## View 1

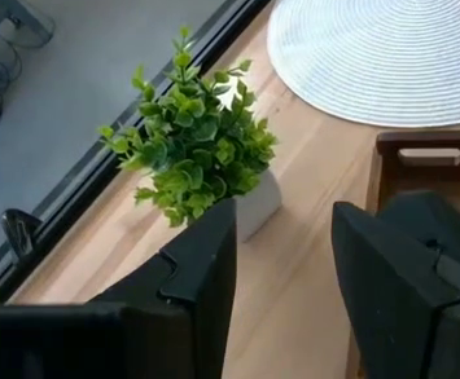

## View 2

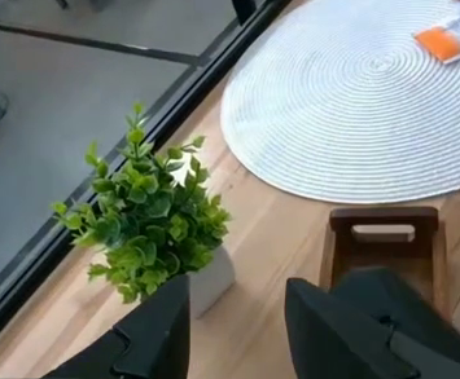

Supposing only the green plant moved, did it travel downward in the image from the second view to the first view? No
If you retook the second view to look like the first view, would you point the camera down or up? Down
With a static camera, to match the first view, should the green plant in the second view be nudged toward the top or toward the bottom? Toward the top
